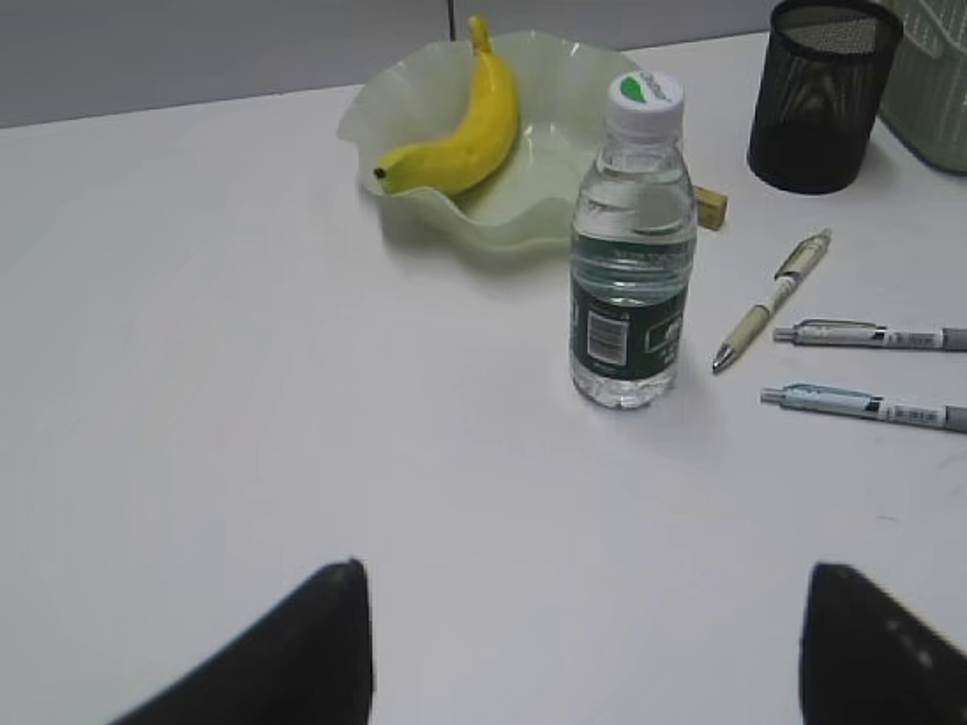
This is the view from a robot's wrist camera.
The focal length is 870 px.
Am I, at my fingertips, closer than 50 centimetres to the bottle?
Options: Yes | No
Yes
